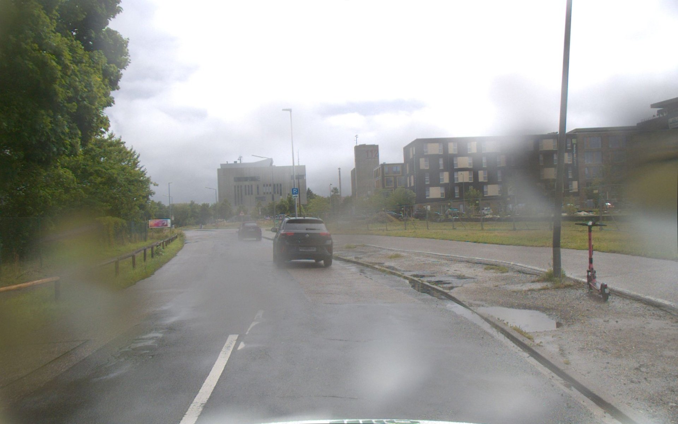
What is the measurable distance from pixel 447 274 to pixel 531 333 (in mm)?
7378

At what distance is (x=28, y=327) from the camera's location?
8775mm

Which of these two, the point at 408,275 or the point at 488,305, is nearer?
the point at 488,305

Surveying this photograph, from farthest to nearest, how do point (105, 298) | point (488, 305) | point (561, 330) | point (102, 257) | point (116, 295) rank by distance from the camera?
1. point (102, 257)
2. point (116, 295)
3. point (105, 298)
4. point (488, 305)
5. point (561, 330)

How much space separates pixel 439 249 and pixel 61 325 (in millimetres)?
15466

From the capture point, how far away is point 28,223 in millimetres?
28507

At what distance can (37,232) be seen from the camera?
28.2 m

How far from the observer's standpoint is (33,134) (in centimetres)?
1296

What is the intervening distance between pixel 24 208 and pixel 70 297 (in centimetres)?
1982

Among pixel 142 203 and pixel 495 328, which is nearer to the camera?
pixel 495 328

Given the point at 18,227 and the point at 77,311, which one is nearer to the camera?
the point at 77,311

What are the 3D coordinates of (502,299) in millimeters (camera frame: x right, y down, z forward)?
(2808, 1541, 10114)

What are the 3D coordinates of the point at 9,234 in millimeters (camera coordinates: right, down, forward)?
(-15961, 1164, 27115)

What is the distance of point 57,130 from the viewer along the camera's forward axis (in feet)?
45.1

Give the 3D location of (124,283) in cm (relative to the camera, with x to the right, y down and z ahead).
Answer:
(-560, 181, 1448)

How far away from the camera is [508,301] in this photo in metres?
9.82

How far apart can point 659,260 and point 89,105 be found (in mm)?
14377

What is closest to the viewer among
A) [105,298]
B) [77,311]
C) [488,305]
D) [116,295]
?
[488,305]

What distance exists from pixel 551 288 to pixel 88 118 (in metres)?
11.9

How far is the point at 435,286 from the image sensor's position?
41.6ft

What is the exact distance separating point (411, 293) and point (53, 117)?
9.41m

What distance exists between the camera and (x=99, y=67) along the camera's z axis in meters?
18.9

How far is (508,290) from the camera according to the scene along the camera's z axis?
36.1 ft
